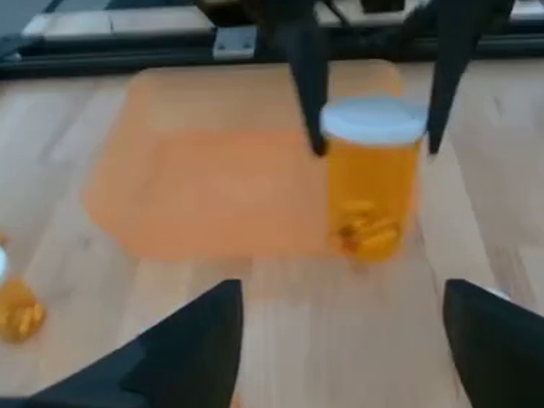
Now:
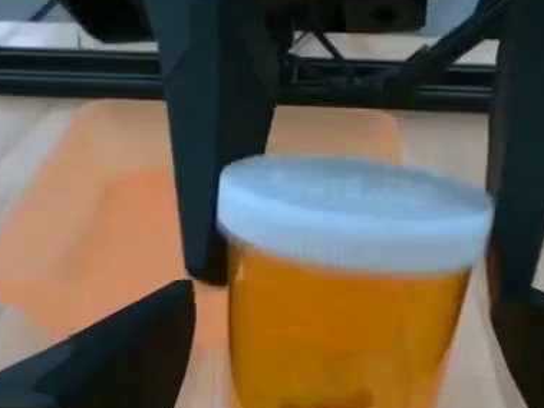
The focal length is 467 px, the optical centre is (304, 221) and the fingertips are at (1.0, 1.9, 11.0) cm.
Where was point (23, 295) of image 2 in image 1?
[113, 222]
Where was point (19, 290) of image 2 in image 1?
[109, 218]
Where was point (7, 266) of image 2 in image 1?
[100, 199]
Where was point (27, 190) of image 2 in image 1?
[104, 145]
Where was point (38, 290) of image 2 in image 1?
[125, 216]
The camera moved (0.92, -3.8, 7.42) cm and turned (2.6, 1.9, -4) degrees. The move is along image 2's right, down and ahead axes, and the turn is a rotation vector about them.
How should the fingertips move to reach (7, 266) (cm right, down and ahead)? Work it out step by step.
Same point in image 1: (100, 199)
Lens distortion: small
With the camera's turn undone = (100, 199) rotated by (-2.6, -1.9, 4) degrees = (83, 205)
Disparity in x = 83 - 7 = 76 px
Pixels from centre = 83 - 304 = -221 px
Depth = (focal length * move right - pixels from centre * move ahead) / disparity = (467 * 0.92 - (-221) * 7.42) / 76 = (429.64 - (-1639.82)) / 76 = 2069.46 / 76 = 27.2 cm
Right of the camera: about -17.5 cm
Down from the camera: about 2.6 cm
Offset = (right, down, depth) - fingertips = (-17.5, 2.6, 27.2) - (1.0, 1.9, 11.0) = (-18.5, 0.7, 16.2) cm
Would the fingertips close on that exact spot? no
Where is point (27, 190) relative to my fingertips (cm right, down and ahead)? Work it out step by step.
Same point in image 1: (104, 145)
Lens distortion: small
With the camera's turn undone = (104, 145) rotated by (-2.6, -1.9, 4) degrees = (92, 151)
Disparity in x = 92 - 27 = 65 px
Pixels from centre = 92 - 304 = -212 px
Depth = (focal length * move right - pixels from centre * move ahead) / disparity = (467 * 0.92 - (-212) * 7.42) / 65 = (429.64 - (-1573.04)) / 65 = 2002.68 / 65 = 30.8 cm
Right of the camera = (x - centre x) * depth / focal length = (27 - 304) * 30.8 / 467 = -18.3 cm
Down from the camera = (y - centre y) * depth / focal length = (190 - 221) * 30.8 / 467 = -2.0 cm
Offset = (right, down, depth) - fingertips = (-18.3, -2.0, 30.8) - (1.0, 1.9, 11.0) = (-19.3, -3.9, 19.8) cm
Would the fingertips close on that exact spot? no
